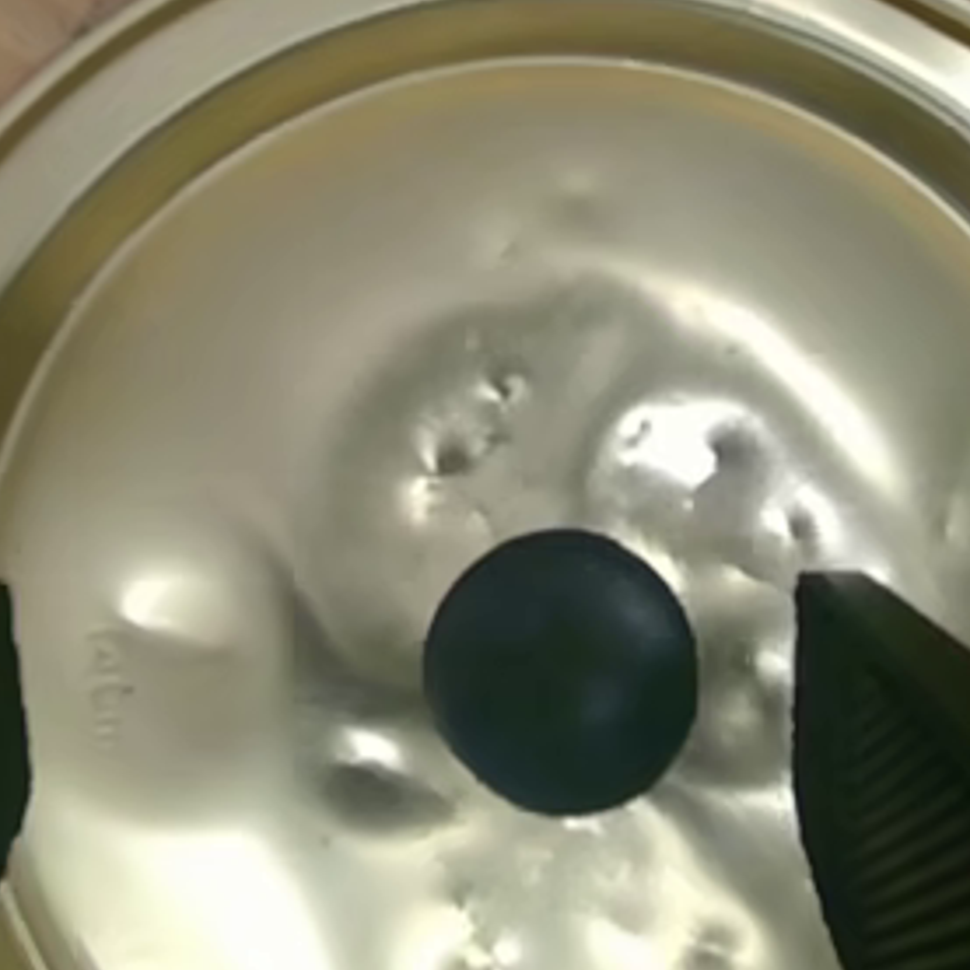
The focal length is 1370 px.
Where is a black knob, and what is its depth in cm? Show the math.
Position in the image: (562, 670)
Endpoints: (463, 572), (664, 773)
Apparent size = √((664 - 463)² + (773 - 572)²) = 284 px
Real size ≈ 2.5 cm
Distance from the camera = focal length × real size / apparent size = 1370 × 2.5 / 284 = 12.1 cm
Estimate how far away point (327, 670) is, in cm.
14.4
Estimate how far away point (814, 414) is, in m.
0.15
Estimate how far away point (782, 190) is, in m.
0.16
